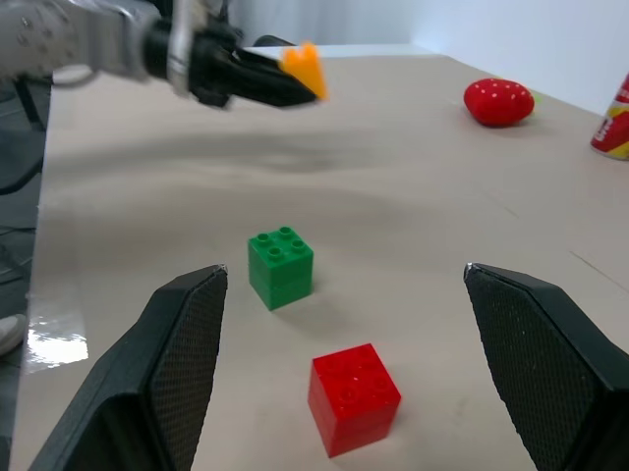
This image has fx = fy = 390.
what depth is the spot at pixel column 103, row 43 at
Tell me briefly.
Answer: Estimated at 0.298 m.
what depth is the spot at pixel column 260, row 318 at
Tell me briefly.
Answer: Estimated at 0.240 m.
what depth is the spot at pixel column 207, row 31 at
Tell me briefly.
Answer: Estimated at 0.284 m.
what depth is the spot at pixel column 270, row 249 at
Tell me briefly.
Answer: Estimated at 0.231 m.
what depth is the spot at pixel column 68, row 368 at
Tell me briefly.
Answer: Estimated at 0.204 m.
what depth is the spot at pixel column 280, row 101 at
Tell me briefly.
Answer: Estimated at 0.307 m.
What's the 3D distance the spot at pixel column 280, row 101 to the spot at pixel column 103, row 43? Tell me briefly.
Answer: approx 0.143 m
